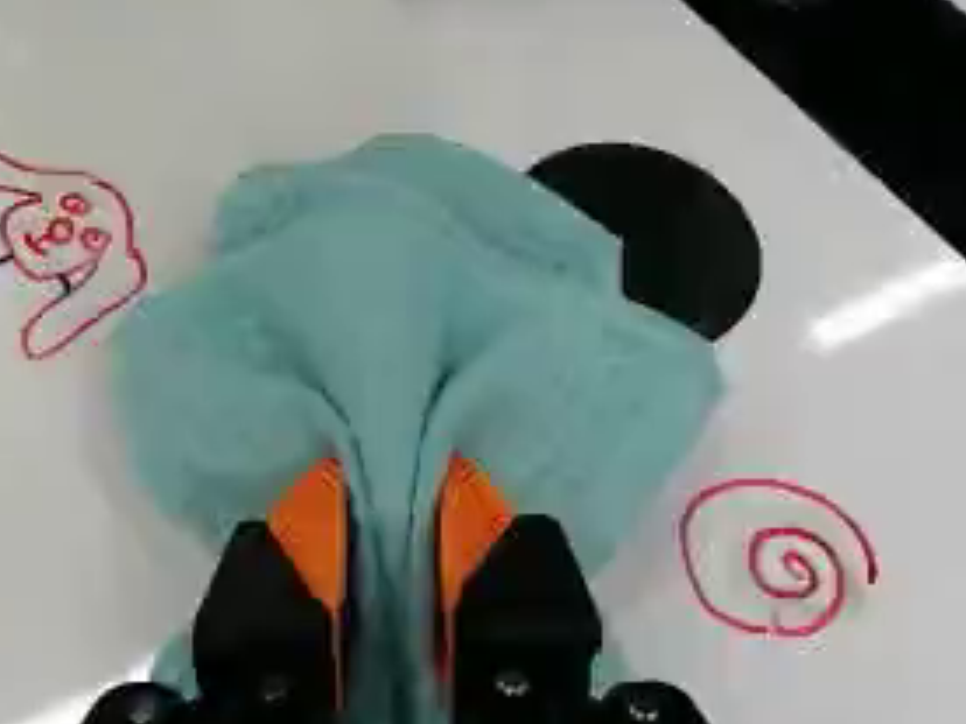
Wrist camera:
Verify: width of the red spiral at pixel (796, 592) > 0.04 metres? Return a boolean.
true
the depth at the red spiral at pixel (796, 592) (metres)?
Roughly 0.228 metres.
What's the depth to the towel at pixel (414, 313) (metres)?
It's roughly 0.197 metres from the lens.
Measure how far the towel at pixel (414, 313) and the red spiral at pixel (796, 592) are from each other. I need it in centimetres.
~13.4 centimetres
